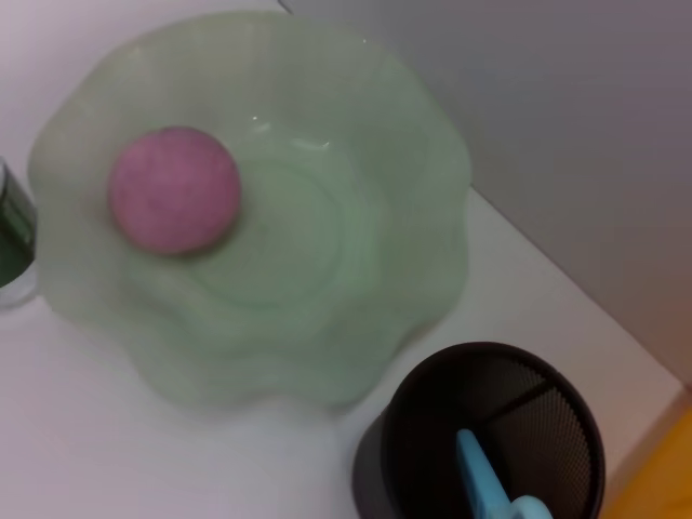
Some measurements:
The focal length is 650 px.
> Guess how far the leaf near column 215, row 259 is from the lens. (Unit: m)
Not in this picture.
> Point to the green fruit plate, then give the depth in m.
column 357, row 195, 0.381 m
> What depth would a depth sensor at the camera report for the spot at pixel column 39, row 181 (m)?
0.312
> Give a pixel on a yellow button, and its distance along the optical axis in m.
Yellow button not visible.
